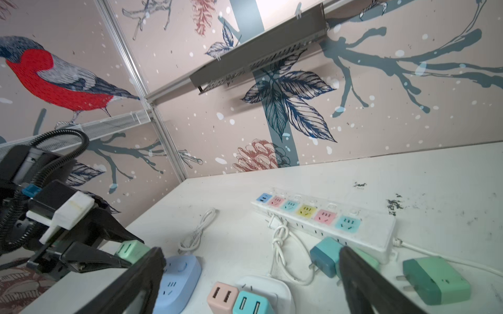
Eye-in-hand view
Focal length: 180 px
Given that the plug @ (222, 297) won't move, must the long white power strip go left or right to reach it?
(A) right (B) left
(B) left
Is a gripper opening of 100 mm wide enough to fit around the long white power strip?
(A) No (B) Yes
(B) Yes
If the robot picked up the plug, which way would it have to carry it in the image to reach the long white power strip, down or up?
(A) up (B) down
(A) up
